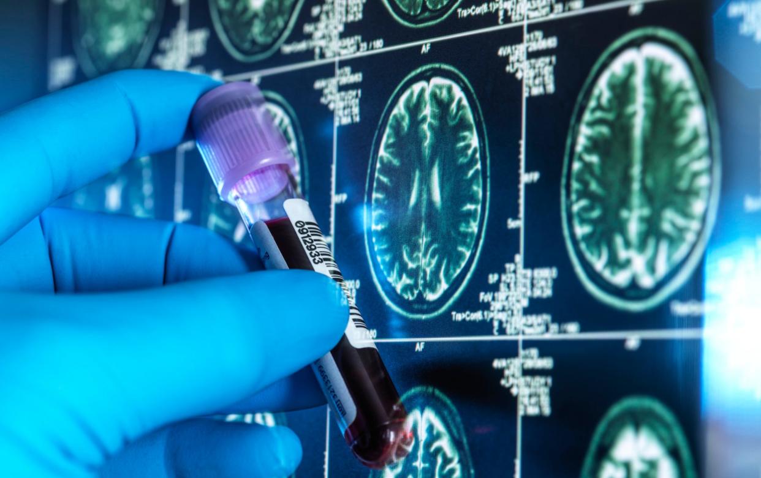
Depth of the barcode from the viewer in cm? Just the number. 23.3
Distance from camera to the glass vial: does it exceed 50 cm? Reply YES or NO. NO
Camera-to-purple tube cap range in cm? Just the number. 23.5
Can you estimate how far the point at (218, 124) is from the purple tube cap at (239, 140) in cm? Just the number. 0.8
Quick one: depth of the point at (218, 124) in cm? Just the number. 24.0
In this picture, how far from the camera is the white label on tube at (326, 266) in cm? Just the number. 23.3
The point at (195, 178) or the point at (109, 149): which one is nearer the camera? point at (109, 149)
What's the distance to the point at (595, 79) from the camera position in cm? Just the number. 22.3
